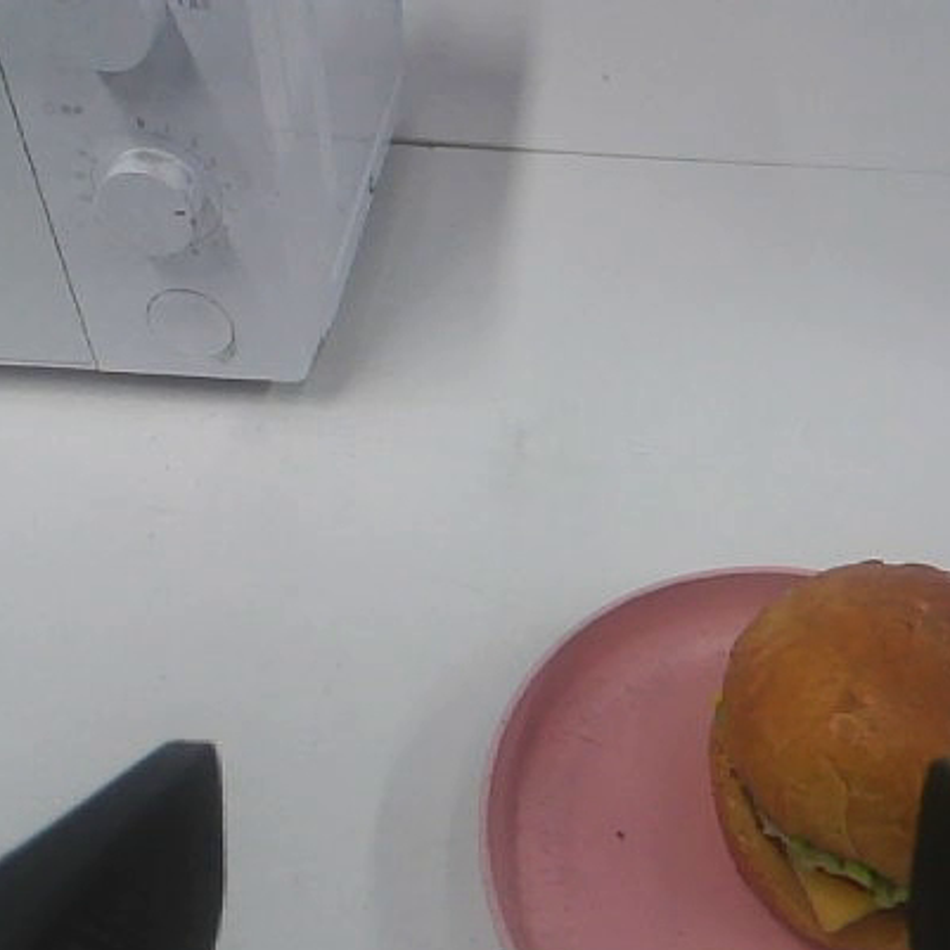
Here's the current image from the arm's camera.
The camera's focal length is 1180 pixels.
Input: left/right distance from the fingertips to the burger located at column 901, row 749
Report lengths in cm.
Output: It's 8.4 centimeters right.
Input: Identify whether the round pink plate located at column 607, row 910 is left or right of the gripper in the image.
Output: That's right.
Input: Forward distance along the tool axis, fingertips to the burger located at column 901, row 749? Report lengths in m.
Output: About 0.158 meters, forward only.
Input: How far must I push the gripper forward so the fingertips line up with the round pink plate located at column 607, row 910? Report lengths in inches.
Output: 7.7 inches in the pointing direction.
